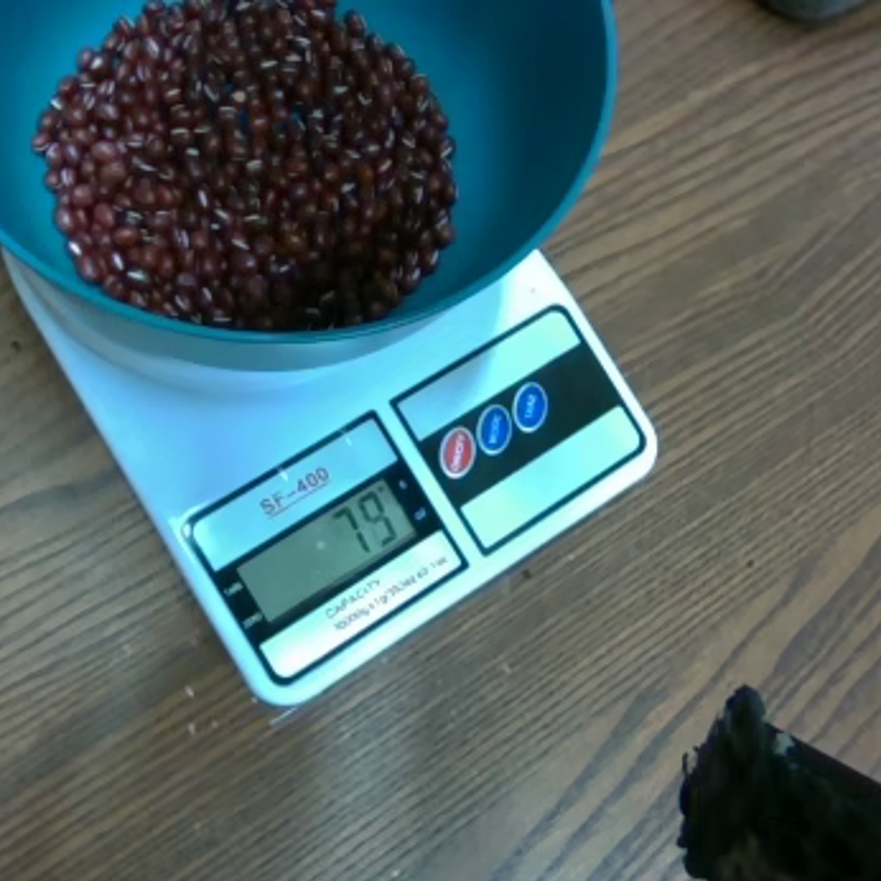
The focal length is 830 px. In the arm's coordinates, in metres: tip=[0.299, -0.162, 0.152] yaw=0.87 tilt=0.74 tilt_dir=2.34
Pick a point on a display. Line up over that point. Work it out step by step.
Display: pixel (357, 533)
Going straight down, the gripper lands at: (266, 721)
Gap right in the picture: about 0.026 m
Gap up in the picture: about 0.055 m
Picture right, in the arm's axes = (cos(yaw), sin(yaw)) = (cos(0.87), sin(0.87)) = (0.645, 0.764)
Picture up, in the arm's axes = (-sin(yaw), cos(yaw)) = (-0.764, 0.645)
Move = gap right * picture right + gap up * picture up = 0.026 * (0.645, 0.764) + 0.055 * (-0.764, 0.645) = (-0.025, 0.055) m
New position = tip + move = (0.299, -0.162) + (-0.025, 0.055) = (0.274, -0.107) m
Length of the move = sqrt((-0.025)^2 + 0.055^2) = 0.060 m
Already lined up (within 0.02 m)? 0.060 >= 0.02, so no
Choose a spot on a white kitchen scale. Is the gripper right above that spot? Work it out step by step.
White kitchen scale: pixel (357, 482)
Going straight down, the gripper lands at: (266, 721)
Gap right in the picture: about 0.025 m
Gap up in the picture: about 0.070 m
Picture right, in the arm's axes = (cos(yaw), sin(yaw)) = (cos(0.87), sin(0.87)) = (0.645, 0.764)
Picture up, in the arm's axes = (-sin(yaw), cos(yaw)) = (-0.764, 0.645)
Move = gap right * picture right + gap up * picture up = 0.025 * (0.645, 0.764) + 0.070 * (-0.764, 0.645) = (-0.037, 0.064) m
New position = tip + move = (0.299, -0.162) + (-0.037, 0.064) = (0.262, -0.098) m
Length of the move = sqrt((-0.037)^2 + 0.064^2) = 0.074 m
Lined up (within 0.02 m)? 0.074 >= 0.02, so no
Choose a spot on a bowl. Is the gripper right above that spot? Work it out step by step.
Bowl: pixel (515, 54)
Going straight down, the gripper lands at: (266, 721)
Gap right in the picture: about 0.063 m
Gap up in the picture: about 0.178 m
Picture right, in the arm's axes = (cos(yaw), sin(yaw)) = (cos(0.87), sin(0.87)) = (0.645, 0.764)
Picture up, in the arm's axes = (-sin(yaw), cos(yaw)) = (-0.764, 0.645)
Move = gap right * picture right + gap up * picture up = 0.063 * (0.645, 0.764) + 0.178 * (-0.764, 0.645) = (-0.095, 0.163) m
New position = tip + move = (0.299, -0.162) + (-0.095, 0.163) = (0.204, 0.001) m
Length of the move = sqrt((-0.095)^2 + 0.163^2) = 0.189 m
Lined up (within 0.02 m)? 0.189 >= 0.02, so no
